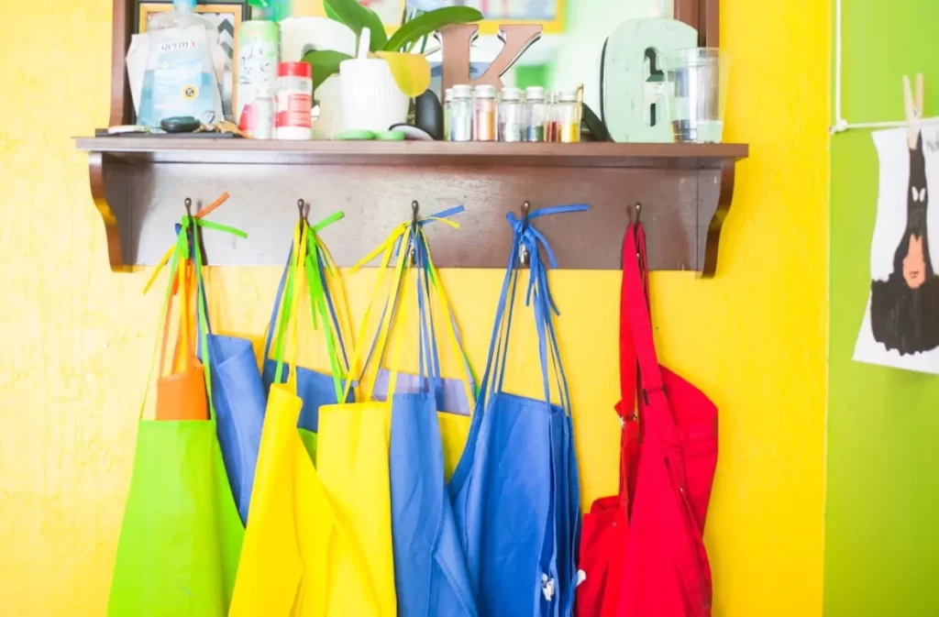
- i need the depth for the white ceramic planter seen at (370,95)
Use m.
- Roughly 1.33 m
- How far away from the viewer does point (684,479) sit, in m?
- Roughly 1.36 m
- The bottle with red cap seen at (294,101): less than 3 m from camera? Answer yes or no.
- Yes
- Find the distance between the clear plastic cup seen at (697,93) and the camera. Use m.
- Roughly 1.32 m
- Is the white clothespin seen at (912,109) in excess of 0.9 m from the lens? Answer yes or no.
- Yes
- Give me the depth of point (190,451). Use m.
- Roughly 1.31 m
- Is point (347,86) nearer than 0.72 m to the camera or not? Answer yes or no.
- No
